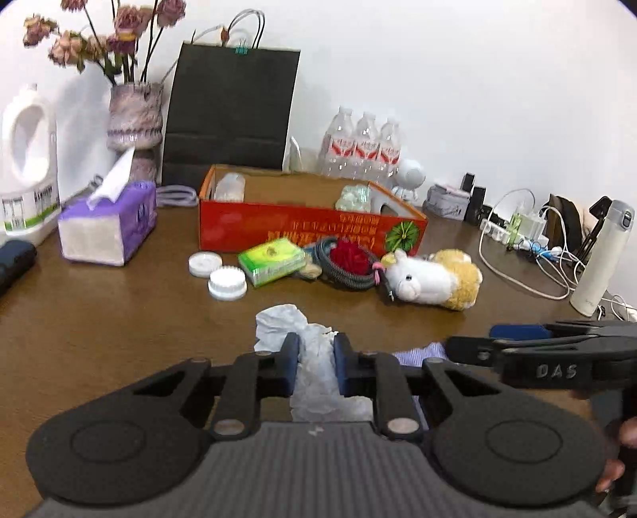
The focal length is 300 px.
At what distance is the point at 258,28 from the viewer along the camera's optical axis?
50.9cm

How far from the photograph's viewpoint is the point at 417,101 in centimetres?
66.8

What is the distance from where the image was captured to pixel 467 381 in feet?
0.258

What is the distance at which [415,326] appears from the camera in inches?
11.87

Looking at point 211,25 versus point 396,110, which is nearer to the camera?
point 211,25

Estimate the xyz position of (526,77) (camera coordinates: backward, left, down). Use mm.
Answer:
(-650, -690, -628)

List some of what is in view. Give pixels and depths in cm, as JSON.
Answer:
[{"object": "box", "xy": [311, 227], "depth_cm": 37.7}, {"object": "tissue", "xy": [314, 358], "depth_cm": 13.3}]

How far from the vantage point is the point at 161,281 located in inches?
11.55

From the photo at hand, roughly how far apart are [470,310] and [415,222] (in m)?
0.150

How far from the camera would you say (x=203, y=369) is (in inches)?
3.38

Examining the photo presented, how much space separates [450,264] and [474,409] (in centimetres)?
29.6

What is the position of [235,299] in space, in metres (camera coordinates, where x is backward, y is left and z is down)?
(-0.291, 0.083, 0.033)

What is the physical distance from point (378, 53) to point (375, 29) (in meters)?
0.071

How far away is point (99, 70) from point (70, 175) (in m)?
0.287

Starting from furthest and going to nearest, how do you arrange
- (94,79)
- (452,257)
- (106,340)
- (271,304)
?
(94,79) → (452,257) → (271,304) → (106,340)

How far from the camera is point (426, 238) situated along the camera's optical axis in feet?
1.879

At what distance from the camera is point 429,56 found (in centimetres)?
60.4

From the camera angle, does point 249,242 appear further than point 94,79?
No
